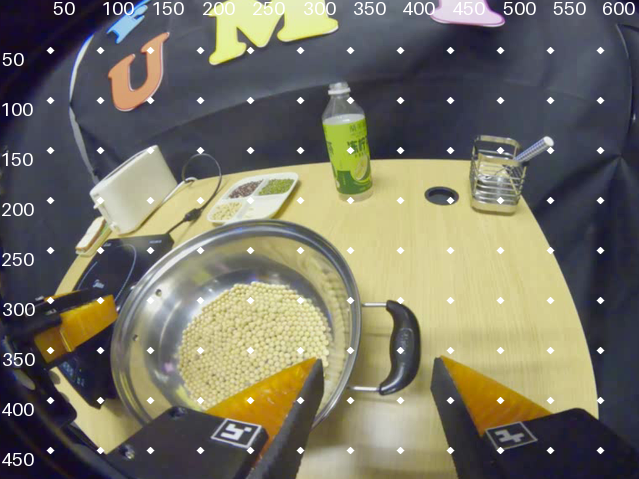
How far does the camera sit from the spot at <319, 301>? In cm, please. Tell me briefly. The camera is 25.6 cm from the spot at <319, 301>.
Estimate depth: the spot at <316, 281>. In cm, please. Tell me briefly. Its depth is about 25.8 cm.
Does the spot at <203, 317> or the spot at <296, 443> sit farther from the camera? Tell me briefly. The spot at <203, 317> is the more distant one.
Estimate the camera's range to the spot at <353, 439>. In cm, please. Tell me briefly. Close to 16.6 cm.
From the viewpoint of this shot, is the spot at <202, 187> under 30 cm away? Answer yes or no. no
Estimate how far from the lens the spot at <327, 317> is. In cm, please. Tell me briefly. Roughly 24.2 cm from the viewpoint.
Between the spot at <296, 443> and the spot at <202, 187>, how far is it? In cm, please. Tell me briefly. About 67.5 cm, straight-line.
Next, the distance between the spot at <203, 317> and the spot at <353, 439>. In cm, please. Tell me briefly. Around 21.1 cm.
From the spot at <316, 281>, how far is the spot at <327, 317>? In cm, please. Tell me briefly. It comes to 4.1 cm.
